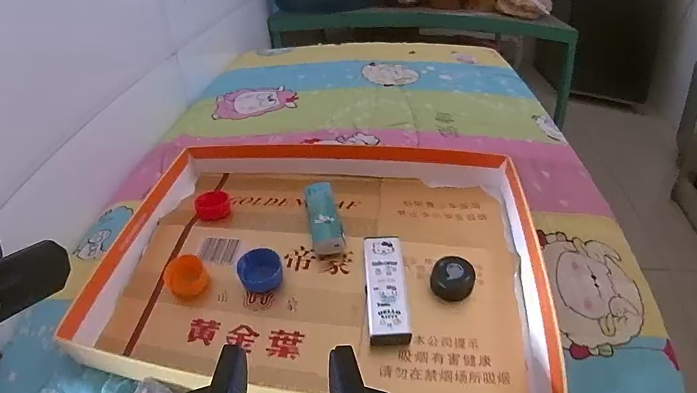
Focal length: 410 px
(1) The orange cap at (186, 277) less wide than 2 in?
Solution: yes
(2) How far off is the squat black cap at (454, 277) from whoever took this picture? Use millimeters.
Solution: That's 244 mm.
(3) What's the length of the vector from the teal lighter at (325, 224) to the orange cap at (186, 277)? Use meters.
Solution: Somewhere around 0.105 m.
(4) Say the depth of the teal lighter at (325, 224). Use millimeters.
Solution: Approximately 289 mm.
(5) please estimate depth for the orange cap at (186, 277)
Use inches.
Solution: Maybe 11.0 in.
